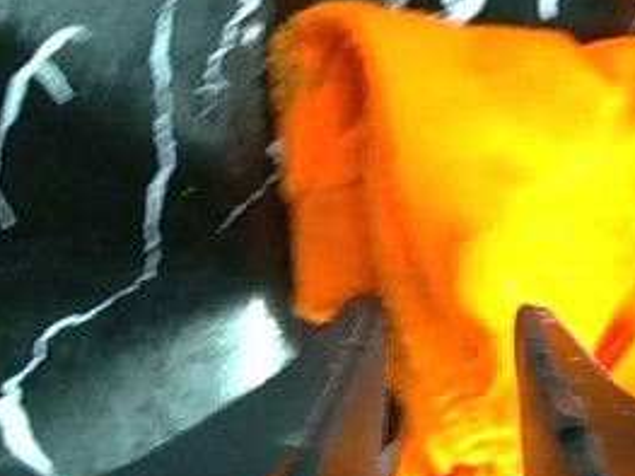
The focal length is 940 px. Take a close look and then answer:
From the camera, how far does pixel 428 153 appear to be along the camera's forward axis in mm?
148

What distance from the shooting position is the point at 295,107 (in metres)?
0.15

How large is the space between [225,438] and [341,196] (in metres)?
0.07

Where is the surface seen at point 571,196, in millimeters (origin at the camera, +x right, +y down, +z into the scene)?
(46, -7, 167)

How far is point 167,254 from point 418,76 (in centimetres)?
4.7

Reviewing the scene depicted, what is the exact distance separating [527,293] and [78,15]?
0.295 ft

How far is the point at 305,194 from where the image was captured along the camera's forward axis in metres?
0.15

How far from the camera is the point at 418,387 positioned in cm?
16.4

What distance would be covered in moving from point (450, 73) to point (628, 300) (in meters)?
0.07

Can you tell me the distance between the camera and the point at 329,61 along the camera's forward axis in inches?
5.83

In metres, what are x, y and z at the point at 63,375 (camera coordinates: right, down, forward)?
(-0.036, 0.020, 0.144)

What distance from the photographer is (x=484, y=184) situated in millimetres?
153

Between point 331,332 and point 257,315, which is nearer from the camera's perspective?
point 331,332

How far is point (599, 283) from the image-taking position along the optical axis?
0.18 m

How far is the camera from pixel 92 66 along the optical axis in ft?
0.43

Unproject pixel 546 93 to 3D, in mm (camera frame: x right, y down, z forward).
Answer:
(39, -25, 157)

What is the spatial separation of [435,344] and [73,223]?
0.06 meters

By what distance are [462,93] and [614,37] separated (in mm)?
51

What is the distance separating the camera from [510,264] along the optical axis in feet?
0.54
